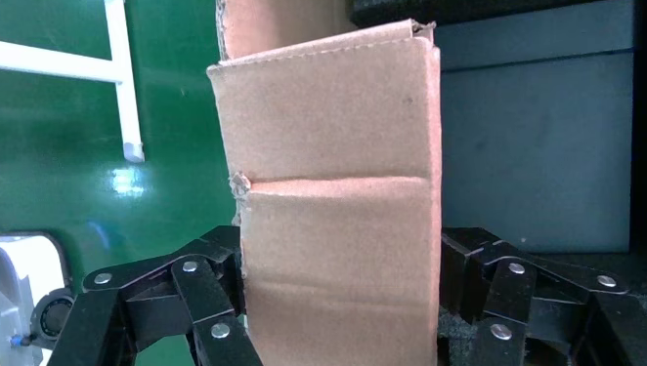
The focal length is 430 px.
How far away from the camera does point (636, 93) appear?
1.152ft

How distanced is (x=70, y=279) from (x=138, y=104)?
2.659ft

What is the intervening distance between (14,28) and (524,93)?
1791 millimetres

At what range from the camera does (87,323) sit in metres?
0.095

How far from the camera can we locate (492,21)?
1.199 ft

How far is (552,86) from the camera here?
1.201ft

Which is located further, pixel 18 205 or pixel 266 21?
pixel 18 205

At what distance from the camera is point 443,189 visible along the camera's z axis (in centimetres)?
42.4

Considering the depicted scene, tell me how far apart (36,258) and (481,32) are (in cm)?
168.3

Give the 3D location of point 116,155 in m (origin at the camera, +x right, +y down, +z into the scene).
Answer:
(-0.712, -0.093, 1.461)

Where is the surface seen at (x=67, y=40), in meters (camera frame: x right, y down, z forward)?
(-0.866, -0.483, 1.444)

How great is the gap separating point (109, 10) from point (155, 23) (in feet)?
0.532

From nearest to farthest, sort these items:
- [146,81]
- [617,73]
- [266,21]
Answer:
[266,21]
[617,73]
[146,81]

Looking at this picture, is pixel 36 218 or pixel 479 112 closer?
pixel 479 112

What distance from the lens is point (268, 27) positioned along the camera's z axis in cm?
25.0

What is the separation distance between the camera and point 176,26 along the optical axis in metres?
1.278

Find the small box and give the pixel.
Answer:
(337, 250)

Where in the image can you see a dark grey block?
(542, 134)

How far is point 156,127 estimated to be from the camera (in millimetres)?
1380
